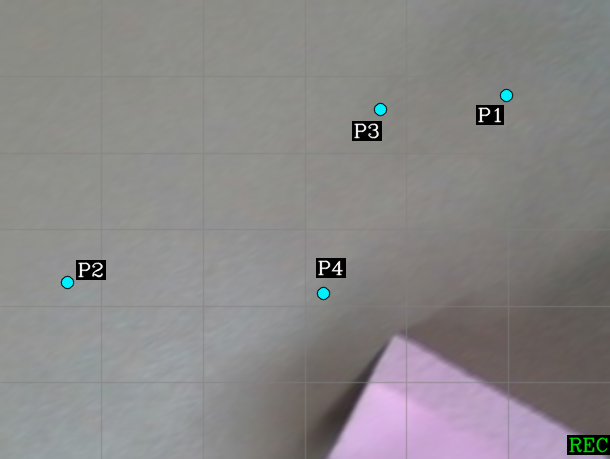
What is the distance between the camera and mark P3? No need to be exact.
Around 21 centimetres.

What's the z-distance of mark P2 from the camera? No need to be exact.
Close to 23 centimetres.

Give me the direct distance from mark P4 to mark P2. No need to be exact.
Estimated: 7 centimetres.

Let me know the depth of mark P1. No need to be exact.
Roughly 21 centimetres from the viewpoint.

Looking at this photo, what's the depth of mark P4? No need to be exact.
Looks like 22 centimetres.

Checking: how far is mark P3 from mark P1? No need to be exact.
About 3 centimetres.

